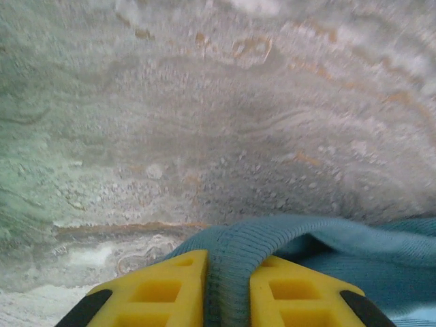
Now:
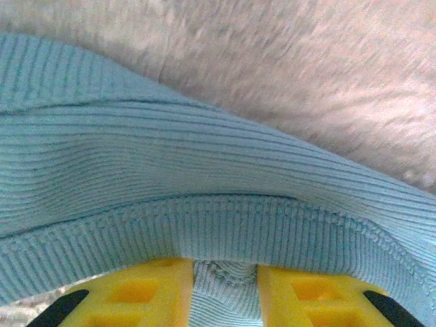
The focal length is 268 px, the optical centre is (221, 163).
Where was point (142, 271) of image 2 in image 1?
moved
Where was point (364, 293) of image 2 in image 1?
on the gripper
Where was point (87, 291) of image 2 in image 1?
on the gripper
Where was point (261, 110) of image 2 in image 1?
[240, 129]
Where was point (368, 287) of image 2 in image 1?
on the gripper
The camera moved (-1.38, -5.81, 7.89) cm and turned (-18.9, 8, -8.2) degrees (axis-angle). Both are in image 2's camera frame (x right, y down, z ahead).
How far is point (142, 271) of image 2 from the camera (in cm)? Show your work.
Match in image 1: it moved, so can't triangulate
Depth by eye ≈ 7.3 cm
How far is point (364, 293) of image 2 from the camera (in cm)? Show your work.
Match in image 1: it moves with the camera, so can't triangulate
Depth by eye ≈ 6.1 cm
